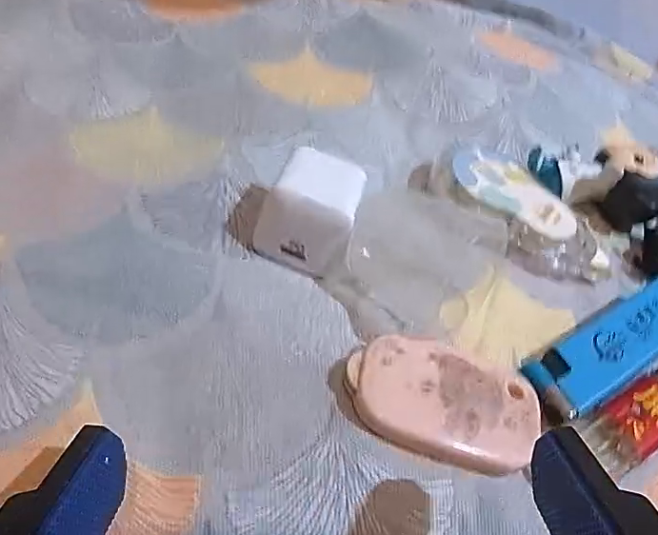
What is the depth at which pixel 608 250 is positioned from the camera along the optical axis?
232 mm

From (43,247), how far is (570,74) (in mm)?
302

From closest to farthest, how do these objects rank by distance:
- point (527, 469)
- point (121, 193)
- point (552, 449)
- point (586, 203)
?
point (552, 449) → point (527, 469) → point (121, 193) → point (586, 203)

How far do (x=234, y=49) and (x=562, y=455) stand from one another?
9.14 inches

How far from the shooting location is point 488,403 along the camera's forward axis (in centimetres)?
15.3

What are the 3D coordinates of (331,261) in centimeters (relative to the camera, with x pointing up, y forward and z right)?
(0.2, 17.8, 0.1)

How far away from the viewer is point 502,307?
192mm

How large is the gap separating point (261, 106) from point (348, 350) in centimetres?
12.1

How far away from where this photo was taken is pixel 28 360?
135mm

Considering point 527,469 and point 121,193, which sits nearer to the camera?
point 527,469

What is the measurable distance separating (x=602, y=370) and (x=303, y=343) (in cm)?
9.4

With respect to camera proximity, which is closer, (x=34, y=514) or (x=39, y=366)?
(x=34, y=514)

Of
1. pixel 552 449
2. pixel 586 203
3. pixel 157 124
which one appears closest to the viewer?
pixel 552 449

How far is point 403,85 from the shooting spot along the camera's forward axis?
0.268 meters

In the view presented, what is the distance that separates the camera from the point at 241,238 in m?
0.182

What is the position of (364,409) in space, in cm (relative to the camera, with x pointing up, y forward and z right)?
(-3.6, 14.5, 0.9)

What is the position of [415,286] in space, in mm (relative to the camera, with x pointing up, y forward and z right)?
(-6, 188, 28)

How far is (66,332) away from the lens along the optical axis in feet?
0.471

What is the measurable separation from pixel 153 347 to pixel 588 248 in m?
0.160

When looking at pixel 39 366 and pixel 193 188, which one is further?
pixel 193 188

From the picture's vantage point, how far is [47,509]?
0.080m

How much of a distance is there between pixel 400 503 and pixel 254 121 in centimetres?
15.6

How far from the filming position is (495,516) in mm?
139
